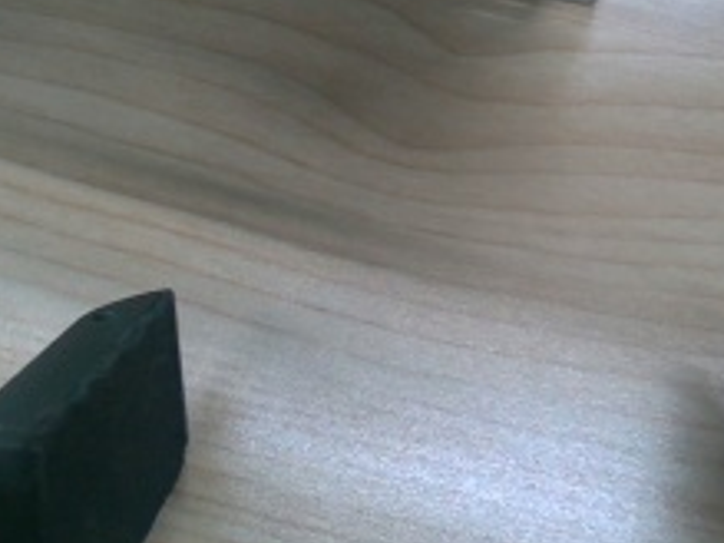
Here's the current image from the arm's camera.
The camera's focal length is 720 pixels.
Point column 699, row 312 is at a depth of 110 mm.
Looking through the camera, point column 576, row 485 is about 98 mm away.
Measured point to point, point column 563, row 21 and point column 500, row 326 are 69 mm apart.
The distance between the camera and point column 563, row 21 comes out to 142 mm.
In this image, the depth of point column 500, row 326 is roughly 111 mm.
Point column 14, row 160 sits 131 mm from the camera.
The distance between the lens and point column 84, row 240 is 122 mm.
